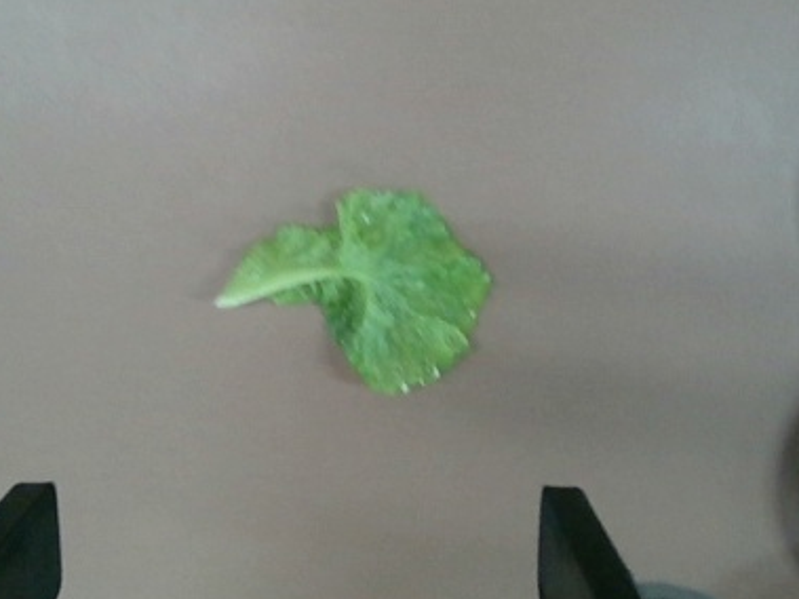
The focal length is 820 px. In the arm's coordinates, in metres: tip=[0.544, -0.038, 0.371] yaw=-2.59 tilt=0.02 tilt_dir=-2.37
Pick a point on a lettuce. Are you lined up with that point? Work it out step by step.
Lettuce: pixel (376, 283)
Where the gripper would land: (325, 274)
Offset right in the image ≈ 0.032 m
Offset up in the image ≈ -0.007 m
Image right, in the arm's axes = (cos(yaw), sin(yaw)) = (cos(-2.59), sin(-2.59)) = (-0.852, -0.524)
Image up, in the arm's axes = (-sin(yaw), cos(yaw)) = (0.524, -0.852)
Move = offset right * image right + offset up * image up = 0.032 * (-0.852, -0.524) + (-0.007) * (0.524, -0.852) = (-0.031, -0.011) m
Target = tip + move = (0.544, -0.038) + (-0.031, -0.011) = (0.513, -0.049) m
Length of the move = sqrt((-0.031)^2 + (-0.011)^2) = 0.033 m
Lined up (within 0.02 m)? 0.033 >= 0.02, so no
